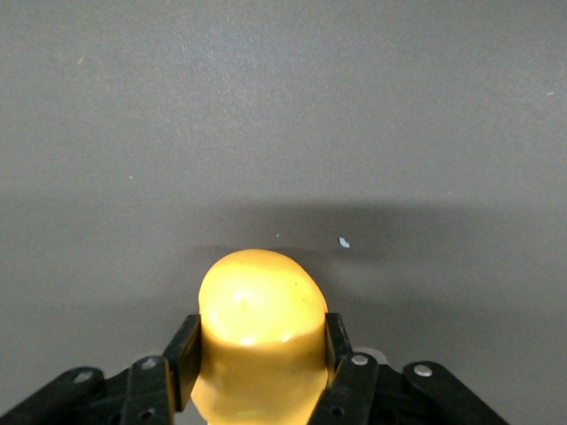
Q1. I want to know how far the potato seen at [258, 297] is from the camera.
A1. 14.5 centimeters

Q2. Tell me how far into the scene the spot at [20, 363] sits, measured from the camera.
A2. 19.9 centimeters

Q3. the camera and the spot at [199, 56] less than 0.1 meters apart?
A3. Nope

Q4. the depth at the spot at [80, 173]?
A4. 18.0 centimeters

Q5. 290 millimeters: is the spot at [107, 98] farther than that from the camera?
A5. Nope

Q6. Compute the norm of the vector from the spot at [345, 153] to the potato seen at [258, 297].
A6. 8.5 centimeters

